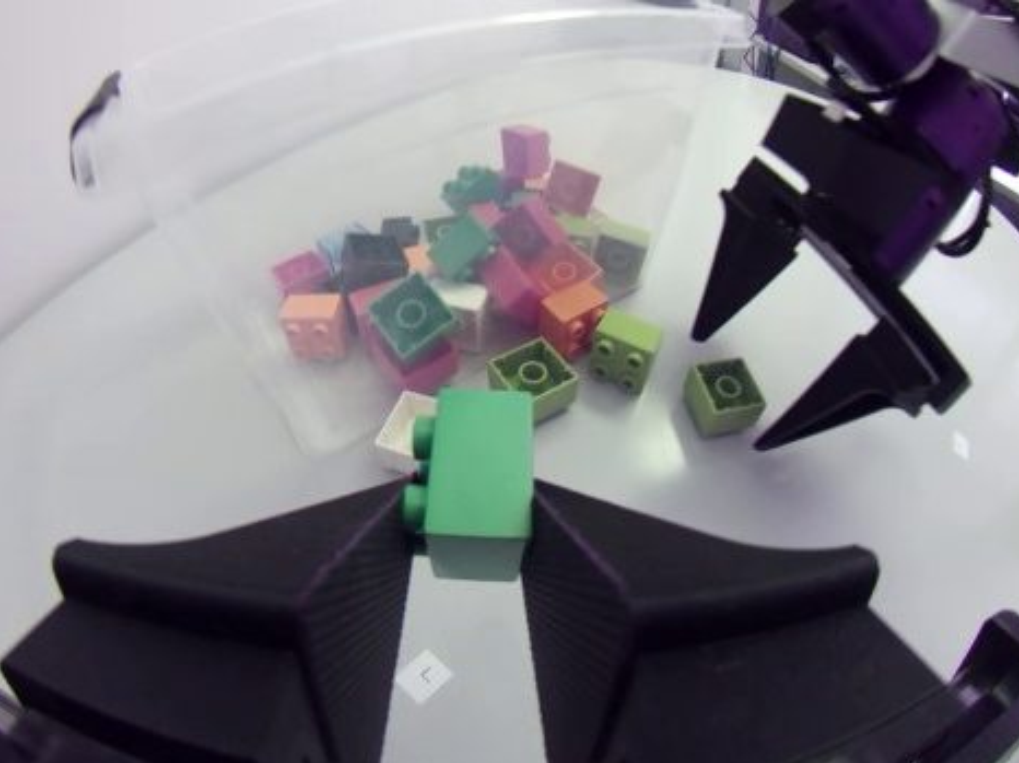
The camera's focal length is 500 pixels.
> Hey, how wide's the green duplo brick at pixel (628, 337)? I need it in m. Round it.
0.03 metres
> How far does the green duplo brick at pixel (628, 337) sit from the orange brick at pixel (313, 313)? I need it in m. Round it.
0.15 metres
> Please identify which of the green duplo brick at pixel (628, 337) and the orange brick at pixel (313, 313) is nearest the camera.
the orange brick
